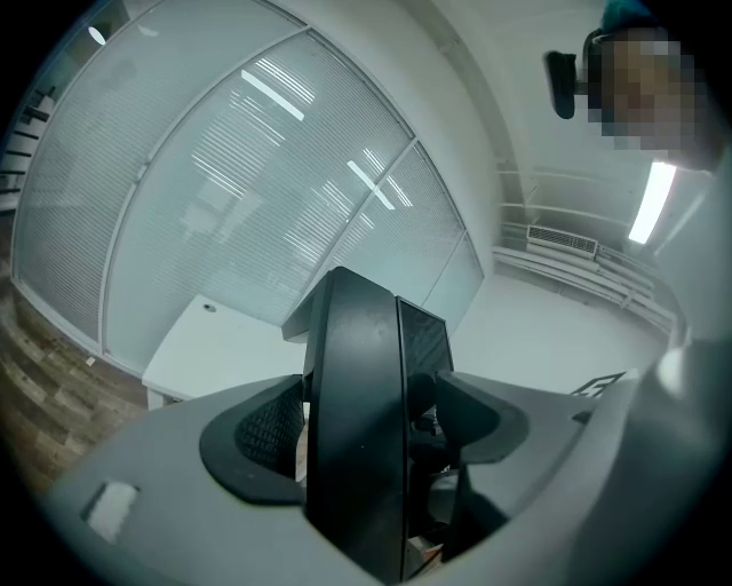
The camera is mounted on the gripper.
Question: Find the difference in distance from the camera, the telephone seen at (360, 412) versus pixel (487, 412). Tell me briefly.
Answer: Subtracting the depth of pixel (487, 412) from that of the telephone seen at (360, 412) gives 25 millimeters.

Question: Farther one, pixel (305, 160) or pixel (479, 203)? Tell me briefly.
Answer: Of pixel (305, 160) and pixel (479, 203), the camera is farther from pixel (479, 203).

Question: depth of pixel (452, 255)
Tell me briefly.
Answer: Pixel (452, 255) sits 1779 millimeters from the camera.

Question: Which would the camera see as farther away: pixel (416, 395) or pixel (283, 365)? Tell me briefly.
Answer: From the camera's viewpoint, the farther of pixel (416, 395) and pixel (283, 365) is pixel (283, 365).

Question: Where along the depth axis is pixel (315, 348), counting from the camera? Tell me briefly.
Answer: From the viewpoint of this photo, pixel (315, 348) is 87 millimeters away.

